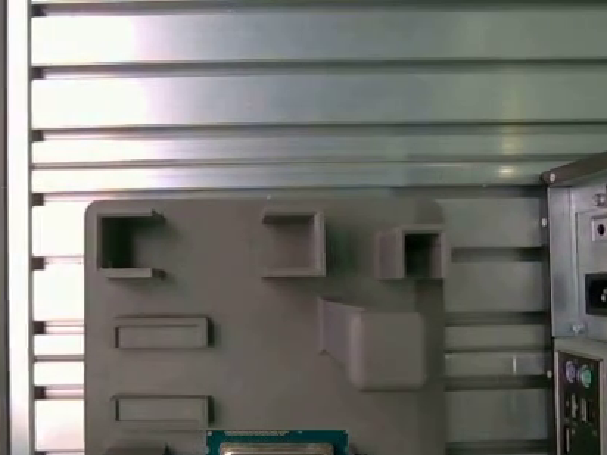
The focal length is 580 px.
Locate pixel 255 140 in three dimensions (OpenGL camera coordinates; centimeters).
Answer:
(-3.1, 5.4, -36.6)

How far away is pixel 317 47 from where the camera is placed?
14.75 inches

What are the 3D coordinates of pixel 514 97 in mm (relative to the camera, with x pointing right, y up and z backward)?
(132, 81, -386)

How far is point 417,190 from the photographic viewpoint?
37.4 centimetres

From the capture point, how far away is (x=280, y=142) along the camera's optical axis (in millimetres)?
368

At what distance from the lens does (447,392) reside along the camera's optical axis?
0.365 metres

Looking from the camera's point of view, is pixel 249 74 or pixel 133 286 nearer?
pixel 133 286

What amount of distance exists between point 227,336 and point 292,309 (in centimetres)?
4.2

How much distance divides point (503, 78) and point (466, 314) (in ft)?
0.494

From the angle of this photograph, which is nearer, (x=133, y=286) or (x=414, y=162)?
(x=133, y=286)

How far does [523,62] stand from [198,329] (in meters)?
0.264

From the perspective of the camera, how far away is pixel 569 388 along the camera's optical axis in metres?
0.350

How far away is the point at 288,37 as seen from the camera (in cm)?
37.3

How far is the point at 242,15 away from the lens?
371 mm

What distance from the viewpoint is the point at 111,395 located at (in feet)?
1.099

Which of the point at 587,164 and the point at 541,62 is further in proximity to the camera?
the point at 541,62

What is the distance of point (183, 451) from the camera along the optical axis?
0.337 m

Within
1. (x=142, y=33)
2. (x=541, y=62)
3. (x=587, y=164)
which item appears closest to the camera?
(x=587, y=164)

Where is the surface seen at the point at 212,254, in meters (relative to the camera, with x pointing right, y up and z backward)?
(-0.055, -0.016, -0.350)

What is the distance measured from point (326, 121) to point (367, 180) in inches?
1.77

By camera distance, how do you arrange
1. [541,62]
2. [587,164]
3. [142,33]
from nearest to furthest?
[587,164], [142,33], [541,62]

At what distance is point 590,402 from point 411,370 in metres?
0.171

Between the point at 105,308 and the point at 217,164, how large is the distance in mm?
112
